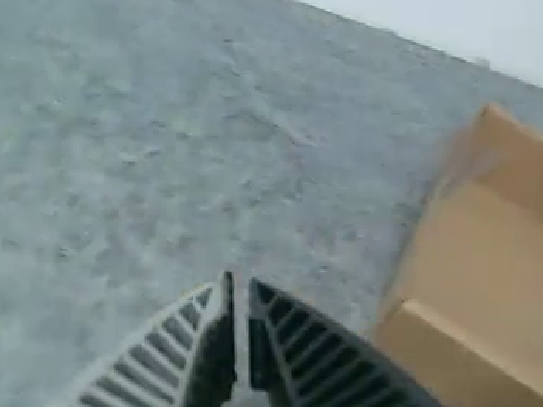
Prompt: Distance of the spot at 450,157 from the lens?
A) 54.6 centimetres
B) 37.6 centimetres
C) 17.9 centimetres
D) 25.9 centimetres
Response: B

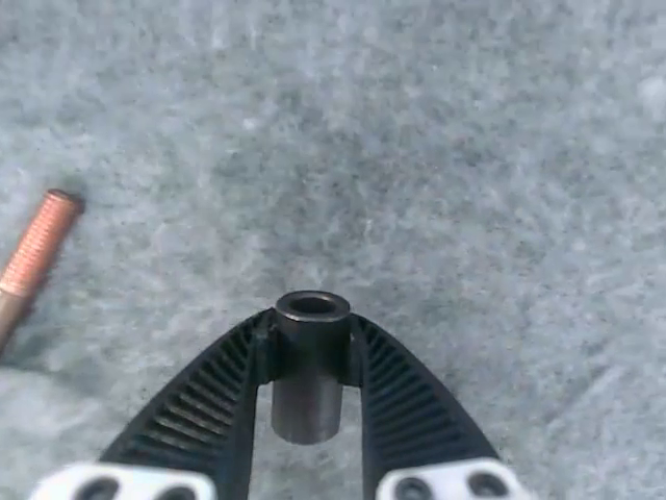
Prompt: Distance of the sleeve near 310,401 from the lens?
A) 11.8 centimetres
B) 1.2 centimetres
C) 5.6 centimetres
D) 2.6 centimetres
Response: A

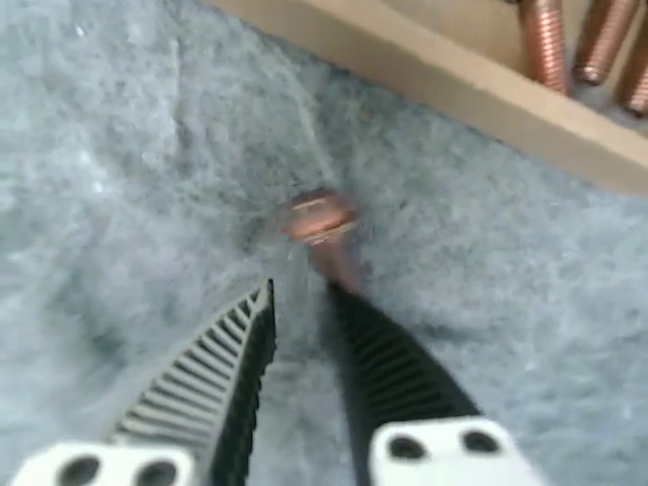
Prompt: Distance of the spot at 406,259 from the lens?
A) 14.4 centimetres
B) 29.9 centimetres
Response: A

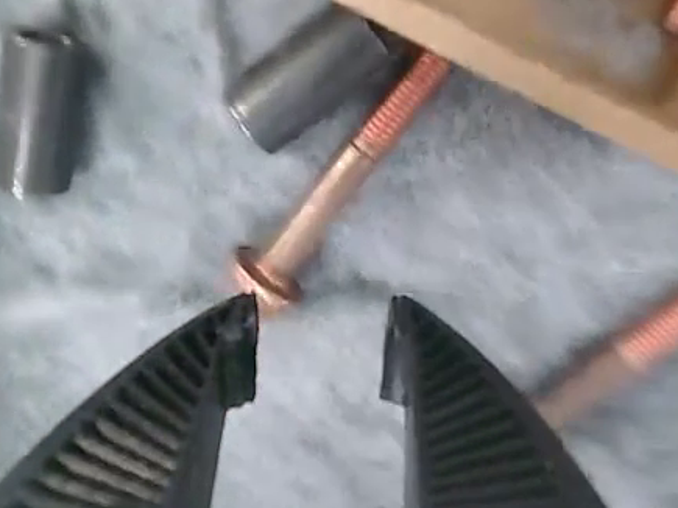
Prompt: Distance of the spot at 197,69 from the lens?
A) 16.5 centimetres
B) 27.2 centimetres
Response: A

